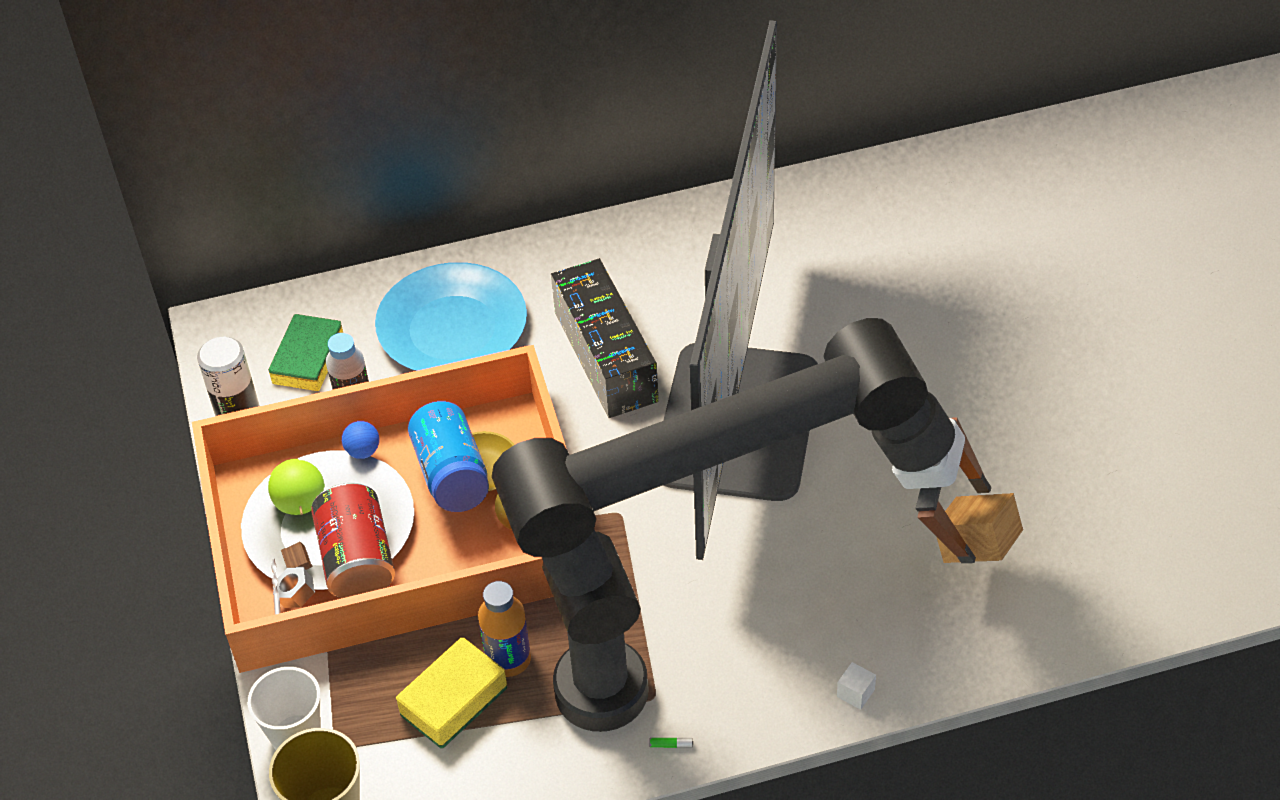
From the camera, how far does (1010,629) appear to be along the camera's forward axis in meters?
2.17

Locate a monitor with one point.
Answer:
[733, 319]

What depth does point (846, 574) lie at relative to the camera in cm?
222.2

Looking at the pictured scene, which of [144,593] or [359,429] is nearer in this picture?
[359,429]

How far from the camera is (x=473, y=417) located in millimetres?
2381

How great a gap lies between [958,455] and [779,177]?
690mm

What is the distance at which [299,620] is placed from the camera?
2.13m

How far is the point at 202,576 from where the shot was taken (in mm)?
3227

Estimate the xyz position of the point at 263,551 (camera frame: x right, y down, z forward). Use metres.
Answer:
(-0.419, 0.168, 2.250)

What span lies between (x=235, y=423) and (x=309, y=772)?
1.486 ft

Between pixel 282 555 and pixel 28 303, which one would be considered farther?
pixel 28 303

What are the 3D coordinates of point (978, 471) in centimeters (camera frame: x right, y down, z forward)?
(35.8, 7.6, 214.1)

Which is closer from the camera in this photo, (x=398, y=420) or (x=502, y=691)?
(x=502, y=691)

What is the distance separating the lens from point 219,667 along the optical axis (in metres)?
3.12

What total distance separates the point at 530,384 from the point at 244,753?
94.8cm

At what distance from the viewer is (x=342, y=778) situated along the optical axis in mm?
2057

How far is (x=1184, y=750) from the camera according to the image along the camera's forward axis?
9.696ft

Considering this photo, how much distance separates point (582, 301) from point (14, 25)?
2215mm
